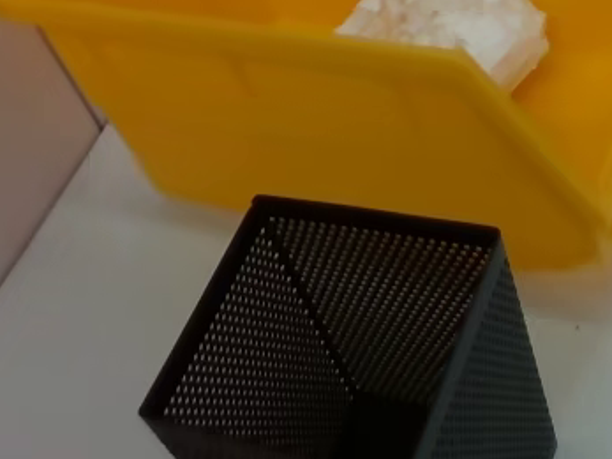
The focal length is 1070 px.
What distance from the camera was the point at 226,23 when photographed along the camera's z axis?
0.332 metres

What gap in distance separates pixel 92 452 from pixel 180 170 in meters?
0.116

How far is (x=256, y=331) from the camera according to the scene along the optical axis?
0.301 metres

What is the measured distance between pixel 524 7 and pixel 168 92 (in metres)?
0.140

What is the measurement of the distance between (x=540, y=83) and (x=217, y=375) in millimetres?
219

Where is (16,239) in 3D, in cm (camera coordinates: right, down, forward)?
(-12.4, 0.4, 47.3)

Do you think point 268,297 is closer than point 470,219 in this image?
Yes

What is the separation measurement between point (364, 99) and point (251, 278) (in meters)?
0.072

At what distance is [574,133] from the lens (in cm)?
41.9

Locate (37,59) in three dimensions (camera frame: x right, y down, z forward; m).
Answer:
(-0.115, -0.073, 0.472)

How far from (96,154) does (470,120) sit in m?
0.239

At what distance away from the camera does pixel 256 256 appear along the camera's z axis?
0.973ft

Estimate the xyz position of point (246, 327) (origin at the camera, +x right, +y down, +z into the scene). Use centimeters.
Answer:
(-1.6, 2.7, 29.6)

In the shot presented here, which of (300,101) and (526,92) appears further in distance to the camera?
(526,92)

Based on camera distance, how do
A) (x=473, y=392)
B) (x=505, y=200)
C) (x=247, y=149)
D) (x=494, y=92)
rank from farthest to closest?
(x=247, y=149)
(x=505, y=200)
(x=494, y=92)
(x=473, y=392)

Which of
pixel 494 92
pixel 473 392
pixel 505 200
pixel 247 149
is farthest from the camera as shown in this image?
pixel 247 149

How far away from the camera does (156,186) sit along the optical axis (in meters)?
0.461

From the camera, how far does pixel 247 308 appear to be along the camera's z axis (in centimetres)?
29.6

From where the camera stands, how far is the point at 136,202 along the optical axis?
0.475 meters

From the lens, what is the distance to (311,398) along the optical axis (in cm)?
33.6

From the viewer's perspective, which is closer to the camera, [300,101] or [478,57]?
[300,101]

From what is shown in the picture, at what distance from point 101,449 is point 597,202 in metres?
0.199

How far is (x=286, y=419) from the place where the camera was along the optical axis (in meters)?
0.323
